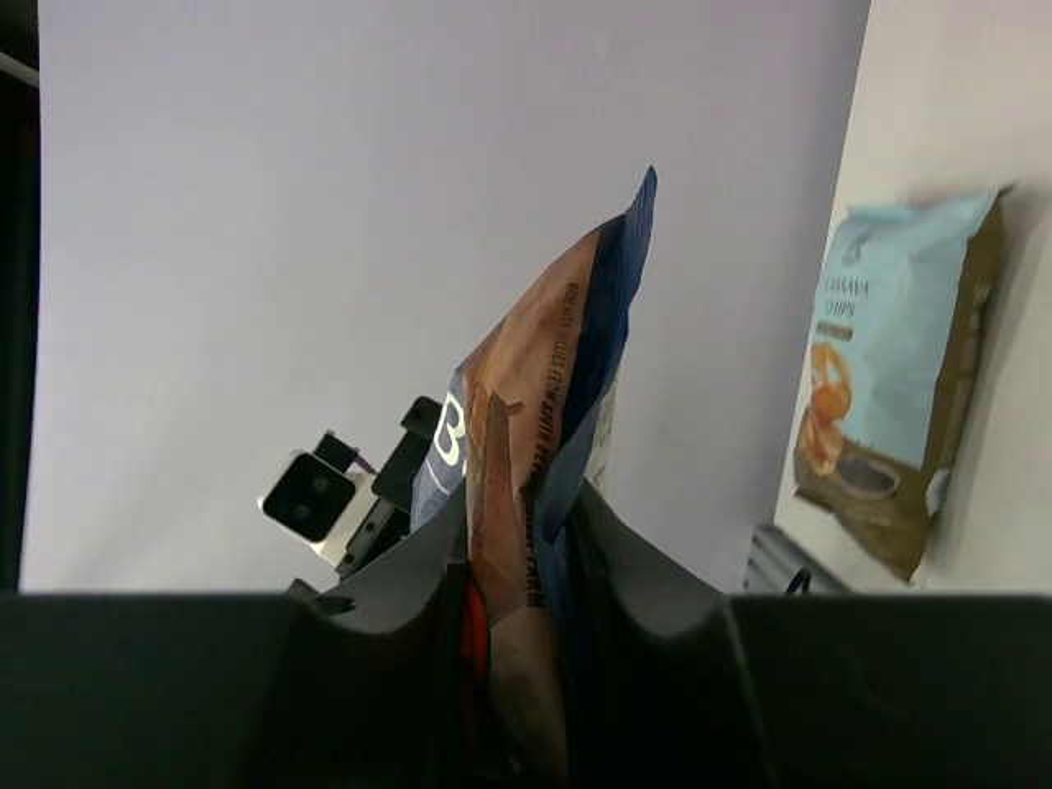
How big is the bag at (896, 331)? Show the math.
Real size ≈ 23.7 cm
Edges: (854, 538), (921, 211)
Apparent size = √((921 − 854)² + (538 − 211)²) = 334 px
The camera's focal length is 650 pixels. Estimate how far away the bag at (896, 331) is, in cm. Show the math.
Depth = focal length × real size / apparent size = 650 × 23.7 / 334 = 46.1 cm
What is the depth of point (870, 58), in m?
0.664
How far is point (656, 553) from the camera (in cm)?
9.5
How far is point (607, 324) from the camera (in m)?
0.113
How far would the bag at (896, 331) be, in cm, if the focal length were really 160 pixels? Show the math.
Depth = focal length × real size / apparent size = 160 × 23.7 / 334 = 11.4 cm
